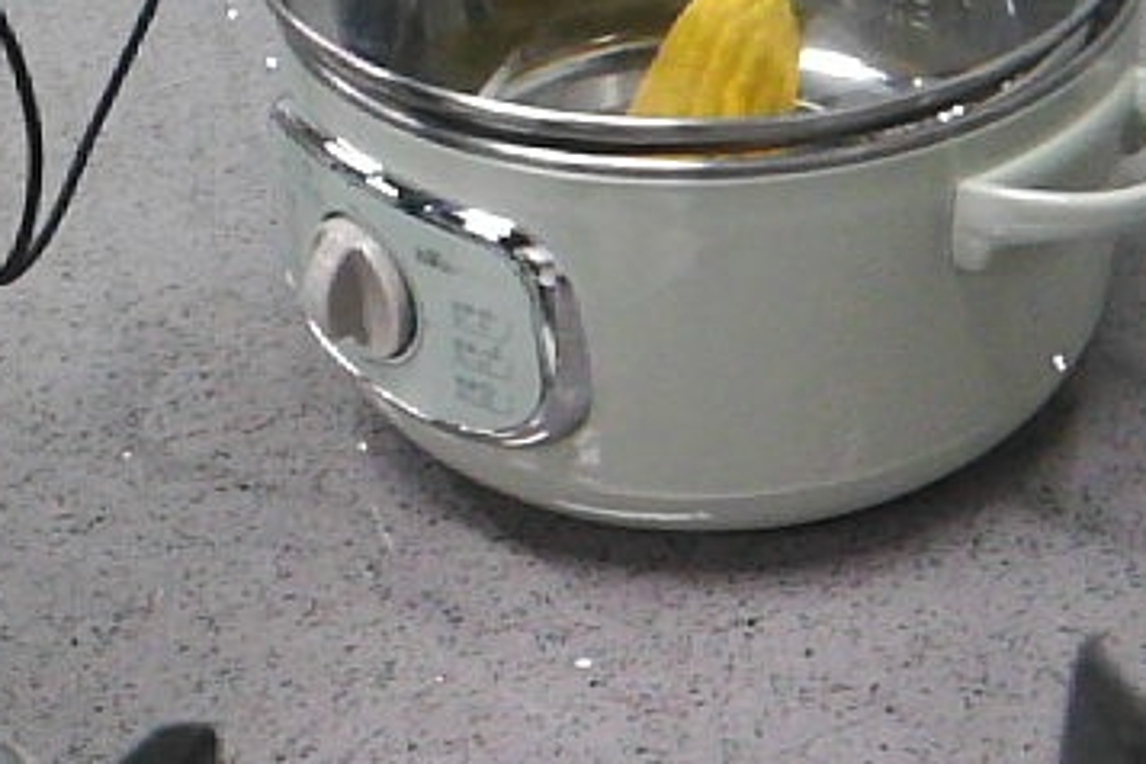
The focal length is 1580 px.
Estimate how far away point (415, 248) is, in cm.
38.3
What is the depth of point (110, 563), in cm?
45.6
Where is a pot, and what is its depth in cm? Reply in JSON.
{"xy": [772, 316], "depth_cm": 37.3}
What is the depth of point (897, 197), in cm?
35.9
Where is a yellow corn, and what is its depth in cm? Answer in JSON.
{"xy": [730, 46], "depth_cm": 47.2}
